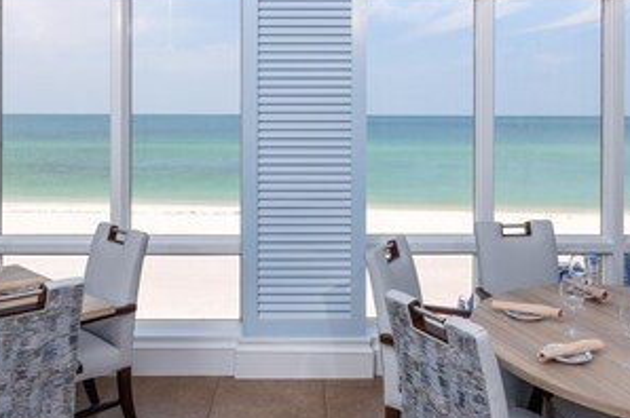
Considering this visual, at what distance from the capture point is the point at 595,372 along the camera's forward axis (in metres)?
1.80

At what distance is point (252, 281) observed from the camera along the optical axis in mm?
3369

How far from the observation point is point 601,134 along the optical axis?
354 cm

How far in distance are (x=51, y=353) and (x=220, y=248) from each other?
170 centimetres

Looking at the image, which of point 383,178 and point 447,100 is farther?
point 383,178

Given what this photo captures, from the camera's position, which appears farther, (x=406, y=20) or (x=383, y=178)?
(x=383, y=178)

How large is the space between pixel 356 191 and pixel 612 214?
1.52m

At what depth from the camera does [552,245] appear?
3106mm

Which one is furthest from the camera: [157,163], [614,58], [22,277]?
[157,163]

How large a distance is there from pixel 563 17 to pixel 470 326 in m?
2.95

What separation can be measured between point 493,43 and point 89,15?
249 cm

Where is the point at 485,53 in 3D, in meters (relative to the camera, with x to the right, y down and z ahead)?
(0.98, -0.91, 3.44)

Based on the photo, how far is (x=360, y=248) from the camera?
11.1 ft

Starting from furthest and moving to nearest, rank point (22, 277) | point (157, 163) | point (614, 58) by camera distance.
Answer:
point (157, 163) > point (614, 58) > point (22, 277)

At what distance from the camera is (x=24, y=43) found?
3.62 meters

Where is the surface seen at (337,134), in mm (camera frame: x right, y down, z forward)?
(120, -420, 3283)

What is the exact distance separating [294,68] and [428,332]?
1969mm

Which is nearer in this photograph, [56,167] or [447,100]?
[447,100]

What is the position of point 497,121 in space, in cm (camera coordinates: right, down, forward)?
(111, -55, 366)

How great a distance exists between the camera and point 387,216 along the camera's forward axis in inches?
380

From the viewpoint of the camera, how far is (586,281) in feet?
8.00

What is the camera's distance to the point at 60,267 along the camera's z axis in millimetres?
7110

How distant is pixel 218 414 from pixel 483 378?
72.0 inches
